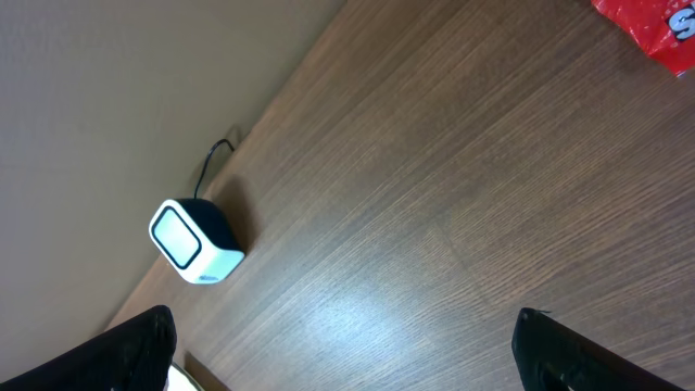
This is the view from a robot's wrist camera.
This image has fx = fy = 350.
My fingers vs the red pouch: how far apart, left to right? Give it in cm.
right by 22.9

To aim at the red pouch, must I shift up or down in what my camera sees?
up

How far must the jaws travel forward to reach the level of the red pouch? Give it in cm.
21.7

